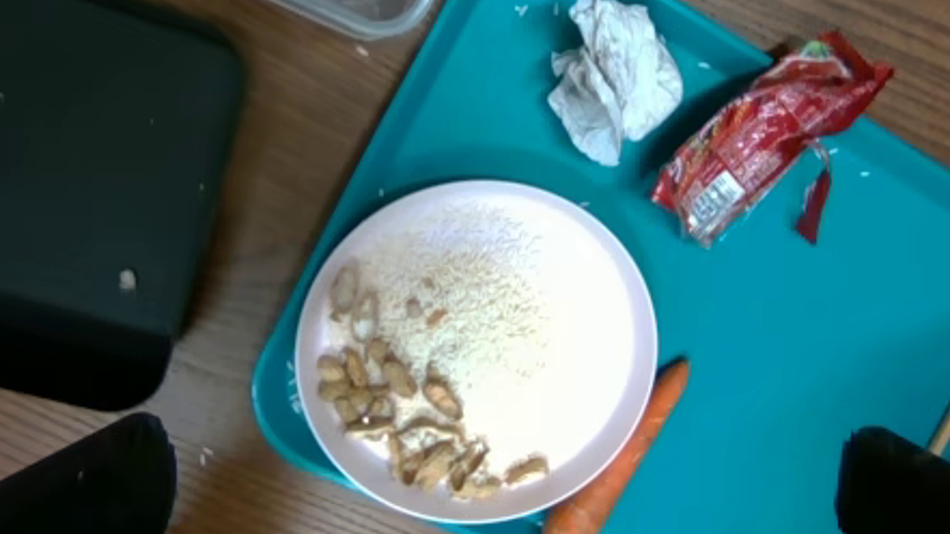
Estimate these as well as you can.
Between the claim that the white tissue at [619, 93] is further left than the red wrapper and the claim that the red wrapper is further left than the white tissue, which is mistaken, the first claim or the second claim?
the second claim
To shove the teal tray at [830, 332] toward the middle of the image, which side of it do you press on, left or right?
right
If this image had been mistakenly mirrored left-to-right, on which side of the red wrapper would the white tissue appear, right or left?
right
